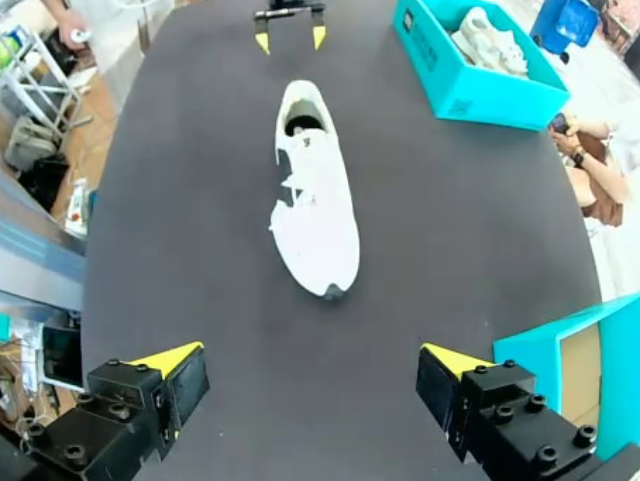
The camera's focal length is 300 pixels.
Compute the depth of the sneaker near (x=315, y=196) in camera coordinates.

356 mm

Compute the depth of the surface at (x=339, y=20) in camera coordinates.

609 mm

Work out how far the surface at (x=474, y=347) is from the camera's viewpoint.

374 mm

